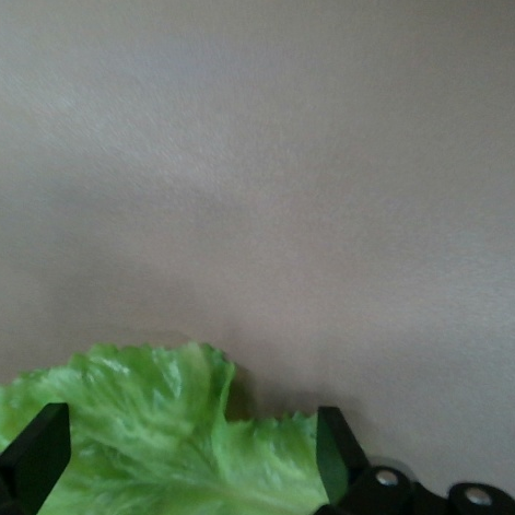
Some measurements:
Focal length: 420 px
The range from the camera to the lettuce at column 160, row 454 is 149 millimeters.
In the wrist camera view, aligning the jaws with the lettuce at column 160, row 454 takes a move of 12 millimeters to the left and 6 millimeters down.
